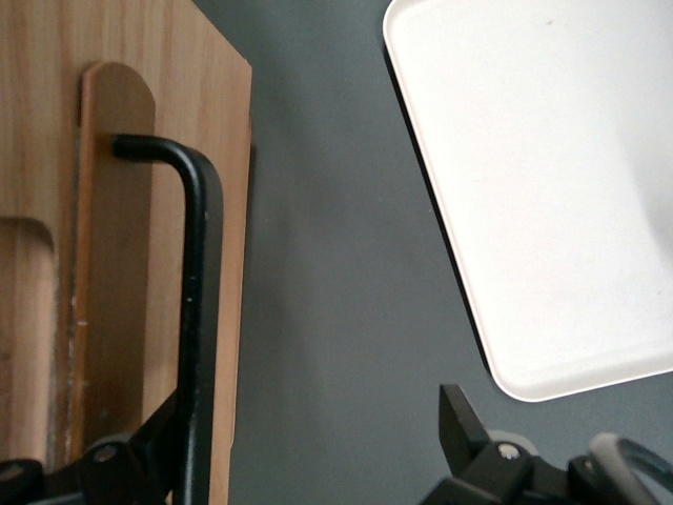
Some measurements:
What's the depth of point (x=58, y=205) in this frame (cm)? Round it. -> The camera is separated from point (x=58, y=205) by 11 cm.
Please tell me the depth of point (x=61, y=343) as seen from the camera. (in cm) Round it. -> In camera coordinates, point (x=61, y=343) has a depth of 12 cm.
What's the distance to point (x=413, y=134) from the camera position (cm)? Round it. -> The depth of point (x=413, y=134) is 37 cm.
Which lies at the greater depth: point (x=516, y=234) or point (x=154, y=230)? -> Between point (x=516, y=234) and point (x=154, y=230), the greater distance from the camera belongs to point (x=516, y=234).
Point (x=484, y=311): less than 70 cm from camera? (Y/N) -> Y.
